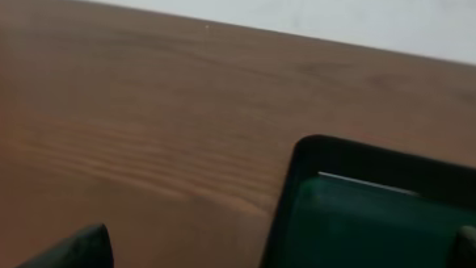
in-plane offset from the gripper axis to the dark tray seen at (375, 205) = 0.075 metres right, then 0.152 metres down
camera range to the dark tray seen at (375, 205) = 0.335 metres
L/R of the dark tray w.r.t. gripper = right
